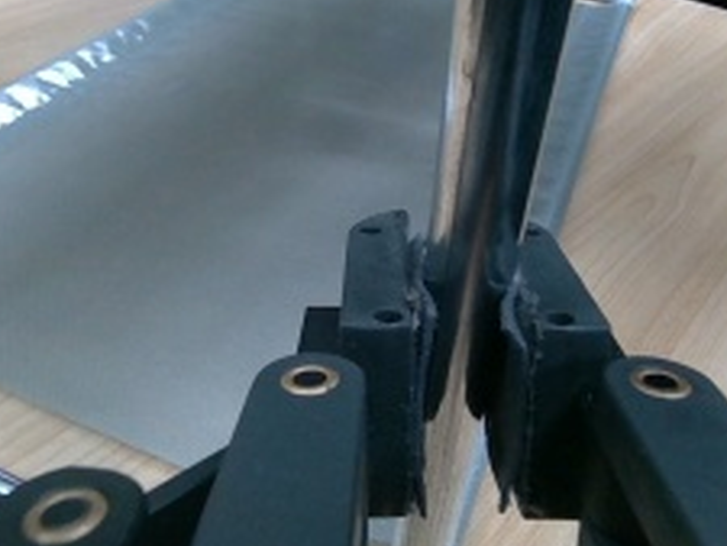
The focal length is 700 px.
<question>How far off is the spot at pixel (324, 37) from whoever took this picture?</question>
<answer>~42.5 cm</answer>
<question>How far off is the spot at pixel (185, 269) from whoever took this picture?</question>
<answer>~25.9 cm</answer>
<question>How far off is the spot at pixel (98, 308) from whoever took this picture?</question>
<answer>~24.2 cm</answer>
